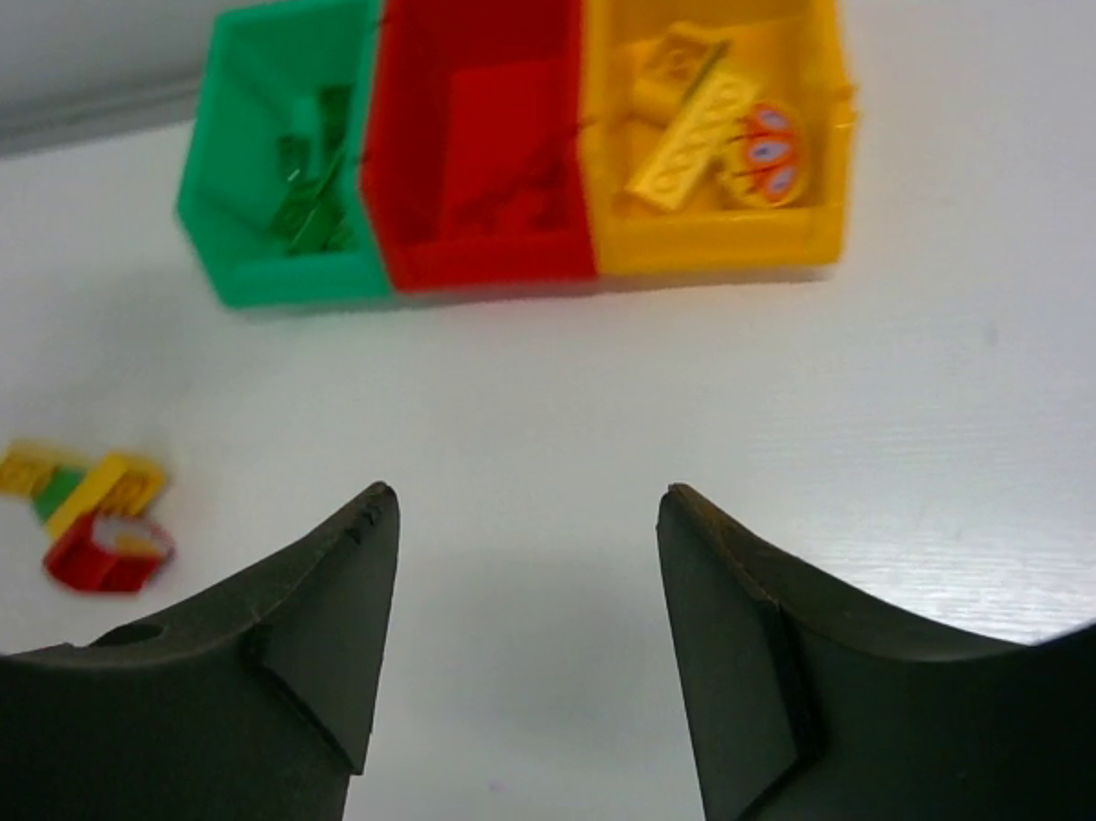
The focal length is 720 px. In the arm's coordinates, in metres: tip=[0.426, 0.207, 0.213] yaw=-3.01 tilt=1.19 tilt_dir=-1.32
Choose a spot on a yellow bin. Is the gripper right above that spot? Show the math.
Yellow bin: at (765, 0)
Going straight down, the gripper lands at: (671, 578)
Offset right in the image ≈ 0.080 m
Offset up in the image ≈ 0.317 m
Image right, in the arm's axes = (cos(yaw), sin(yaw)) = (cos(-3.01), sin(-3.01)) = (-0.991, -0.131)
Image up, in the arm's axes = (-sin(yaw), cos(yaw)) = (0.131, -0.991)
Move = offset right × image right + offset up × image up = 0.080 × (-0.991, -0.131) + 0.317 × (0.131, -0.991) = (-0.038, -0.325) m
New position = tip + move = (0.426, 0.207) + (-0.038, -0.325) = (0.388, -0.118) m
Distance to move = √((-0.038)² + (-0.325)²) = 0.327 m
Lined up (within 0.02 m)? 0.327 ≥ 0.02, so no
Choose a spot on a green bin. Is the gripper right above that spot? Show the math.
Green bin: at (270, 210)
Going straight down, the gripper lands at: (671, 578)
Offset right in the image ≈ -0.245 m
Offset up in the image ≈ 0.244 m
Image right, in the arm's axes = (cos(yaw), sin(yaw)) = (cos(-3.01), sin(-3.01)) = (-0.991, -0.131)
Image up, in the arm's axes = (-sin(yaw), cos(yaw)) = (0.131, -0.991)
Move = offset right × image right + offset up × image up = -0.245 × (-0.991, -0.131) + 0.244 × (0.131, -0.991) = (0.275, -0.210) m
New position = tip + move = (0.426, 0.207) + (0.275, -0.210) = (0.701, -0.003) m
Distance to move = √(0.275² + (-0.210)²) = 0.346 m
Lined up (within 0.02 m)? 0.346 ≥ 0.02, so no
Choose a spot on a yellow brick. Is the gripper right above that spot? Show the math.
Yellow brick: at (124, 483)
Going straight down, the gripper lands at: (671, 578)
Offset right in the image ≈ -0.314 m
Offset up in the image ≈ 0.062 m
Image right, in the arm's axes = (cos(yaw), sin(yaw)) = (cos(-3.01), sin(-3.01)) = (-0.991, -0.131)
Image up, in the arm's axes = (-sin(yaw), cos(yaw)) = (0.131, -0.991)
Move = offset right × image right + offset up × image up = -0.314 × (-0.991, -0.131) + 0.062 × (0.131, -0.991) = (0.319, -0.020) m
New position = tip + move = (0.426, 0.207) + (0.319, -0.020) = (0.745, 0.187) m
Distance to move = √(0.319² + (-0.020)²) = 0.320 m
Lined up (within 0.02 m)? 0.320 ≥ 0.02, so no
